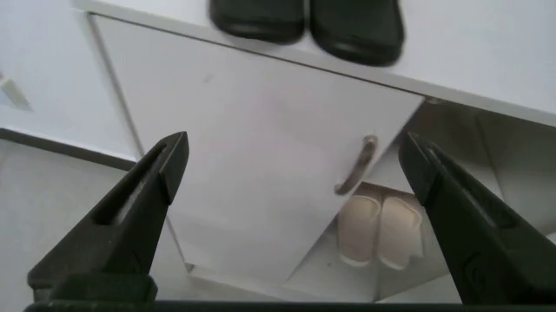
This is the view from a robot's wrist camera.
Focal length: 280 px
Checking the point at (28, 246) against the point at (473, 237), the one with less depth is the point at (473, 237).
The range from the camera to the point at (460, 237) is 9 cm.
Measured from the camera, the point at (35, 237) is 75 cm away.
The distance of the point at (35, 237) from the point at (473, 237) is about 99 cm.
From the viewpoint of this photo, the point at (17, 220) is 77 cm away.
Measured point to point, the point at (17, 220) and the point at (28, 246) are 9 cm apart.
